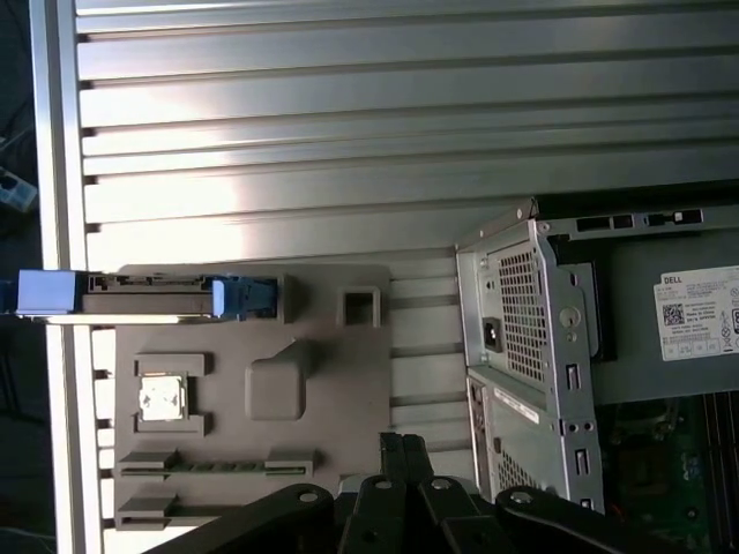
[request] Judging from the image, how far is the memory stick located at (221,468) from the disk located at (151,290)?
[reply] Roughly 19.1 cm in a straight line.
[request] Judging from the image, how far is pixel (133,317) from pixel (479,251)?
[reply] Roughly 24.0 cm in a straight line.
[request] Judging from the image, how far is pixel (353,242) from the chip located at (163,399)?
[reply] Roughly 19.3 cm in a straight line.
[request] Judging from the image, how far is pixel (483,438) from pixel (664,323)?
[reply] Roughly 16.1 cm in a straight line.
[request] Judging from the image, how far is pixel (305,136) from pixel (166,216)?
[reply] Roughly 13.1 cm in a straight line.
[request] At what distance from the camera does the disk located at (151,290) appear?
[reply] I'd estimate 21.8 cm.
